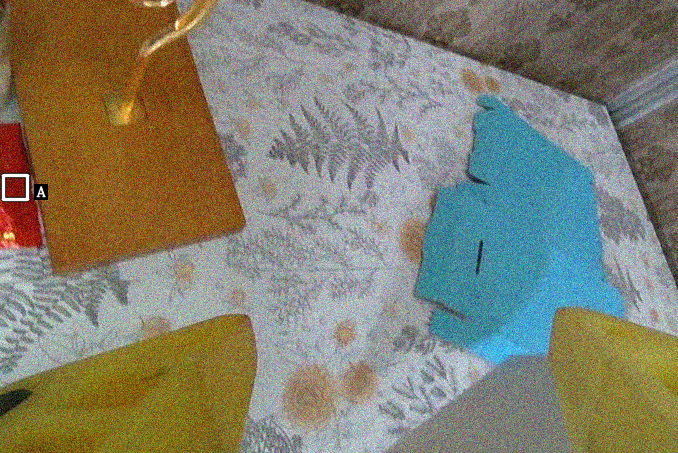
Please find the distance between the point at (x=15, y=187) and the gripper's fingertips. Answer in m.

~0.298 metres

